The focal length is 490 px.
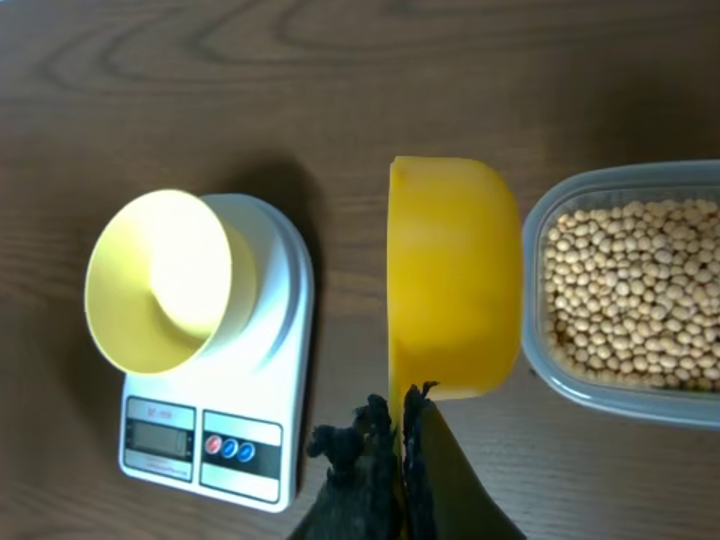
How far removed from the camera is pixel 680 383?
223mm

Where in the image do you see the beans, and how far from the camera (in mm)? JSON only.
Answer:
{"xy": [689, 293], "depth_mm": 225}

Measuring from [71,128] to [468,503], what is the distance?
0.557 m

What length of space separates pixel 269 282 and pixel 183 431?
134mm

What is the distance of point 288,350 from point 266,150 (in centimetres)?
16.8

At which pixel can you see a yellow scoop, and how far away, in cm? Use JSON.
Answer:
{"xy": [452, 278], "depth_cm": 10.4}

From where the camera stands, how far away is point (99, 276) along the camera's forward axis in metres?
0.341

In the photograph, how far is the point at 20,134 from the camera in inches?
20.67

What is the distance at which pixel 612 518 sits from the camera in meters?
0.272

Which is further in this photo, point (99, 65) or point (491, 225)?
point (99, 65)

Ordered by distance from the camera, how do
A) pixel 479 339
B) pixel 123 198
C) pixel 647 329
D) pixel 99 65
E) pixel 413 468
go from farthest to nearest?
pixel 99 65 → pixel 123 198 → pixel 647 329 → pixel 479 339 → pixel 413 468

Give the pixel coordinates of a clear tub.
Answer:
(689, 408)

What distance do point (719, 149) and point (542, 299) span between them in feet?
0.500

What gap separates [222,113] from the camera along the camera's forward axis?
427mm

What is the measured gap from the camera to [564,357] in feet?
0.795

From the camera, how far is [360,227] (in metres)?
0.361

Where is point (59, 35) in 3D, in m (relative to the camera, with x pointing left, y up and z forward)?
(0.319, 0.250, 0.528)

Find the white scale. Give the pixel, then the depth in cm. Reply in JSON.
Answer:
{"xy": [209, 441], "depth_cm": 35.8}

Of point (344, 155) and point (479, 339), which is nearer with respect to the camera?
point (479, 339)

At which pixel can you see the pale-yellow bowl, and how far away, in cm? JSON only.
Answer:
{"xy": [155, 285], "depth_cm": 36.6}

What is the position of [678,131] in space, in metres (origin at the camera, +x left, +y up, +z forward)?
(-0.198, 0.086, 0.290)

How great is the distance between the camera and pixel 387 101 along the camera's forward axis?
369 mm
